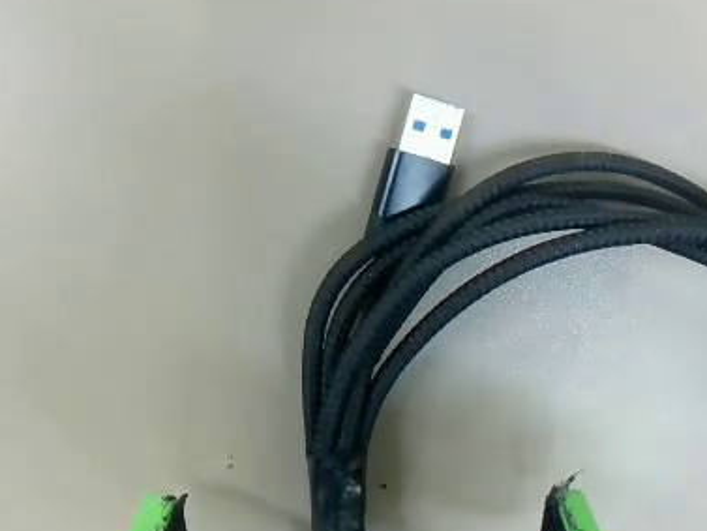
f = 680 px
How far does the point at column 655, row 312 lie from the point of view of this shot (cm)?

That's 15.2 cm.

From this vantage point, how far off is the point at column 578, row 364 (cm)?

Estimated at 15.4 cm.

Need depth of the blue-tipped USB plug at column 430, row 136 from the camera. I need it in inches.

It's roughly 5.4 in from the lens.

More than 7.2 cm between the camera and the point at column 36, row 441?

Yes

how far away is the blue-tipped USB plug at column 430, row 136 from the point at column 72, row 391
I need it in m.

~0.101 m

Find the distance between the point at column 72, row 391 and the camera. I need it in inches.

I'd estimate 5.9 in.

